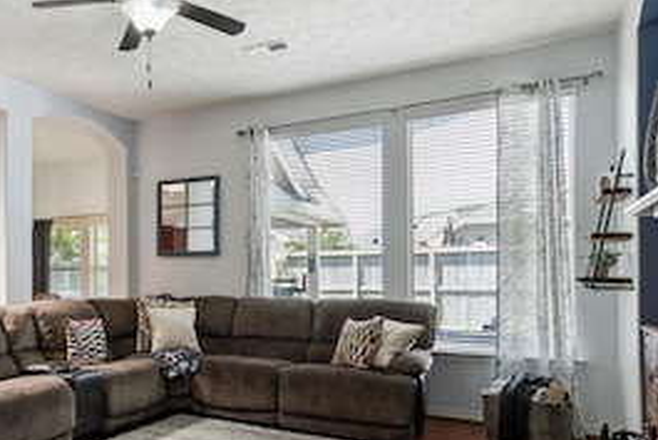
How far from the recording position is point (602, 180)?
175 inches

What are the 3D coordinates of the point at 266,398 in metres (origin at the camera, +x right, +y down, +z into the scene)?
(-0.48, 1.33, 4.32)

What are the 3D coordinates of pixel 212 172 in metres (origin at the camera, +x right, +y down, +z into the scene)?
(-1.19, -0.46, 5.81)

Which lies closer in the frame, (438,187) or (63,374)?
(63,374)

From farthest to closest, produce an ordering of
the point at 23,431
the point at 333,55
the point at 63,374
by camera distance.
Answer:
the point at 333,55, the point at 63,374, the point at 23,431

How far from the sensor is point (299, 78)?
205 inches

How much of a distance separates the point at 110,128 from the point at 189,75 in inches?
53.7

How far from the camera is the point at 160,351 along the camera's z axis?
460cm

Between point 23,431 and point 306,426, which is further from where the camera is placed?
point 306,426

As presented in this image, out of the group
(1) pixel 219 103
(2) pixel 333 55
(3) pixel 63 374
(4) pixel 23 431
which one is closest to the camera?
(4) pixel 23 431

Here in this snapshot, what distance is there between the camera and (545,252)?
15.5 ft

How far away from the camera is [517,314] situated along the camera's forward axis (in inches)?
189

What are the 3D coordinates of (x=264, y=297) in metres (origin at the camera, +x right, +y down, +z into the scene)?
(-0.62, 0.71, 5.39)

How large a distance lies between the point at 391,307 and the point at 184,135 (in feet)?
8.79

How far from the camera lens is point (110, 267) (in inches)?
232

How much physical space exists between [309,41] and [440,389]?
2900 millimetres

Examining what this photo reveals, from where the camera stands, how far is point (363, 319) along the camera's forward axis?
191 inches

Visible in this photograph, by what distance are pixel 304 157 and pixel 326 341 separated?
176 cm

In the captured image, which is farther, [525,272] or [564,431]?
[525,272]

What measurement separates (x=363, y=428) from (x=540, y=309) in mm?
1533

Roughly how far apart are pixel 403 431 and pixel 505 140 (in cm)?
224

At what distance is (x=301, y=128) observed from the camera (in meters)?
5.58

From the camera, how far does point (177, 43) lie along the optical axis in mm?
4169
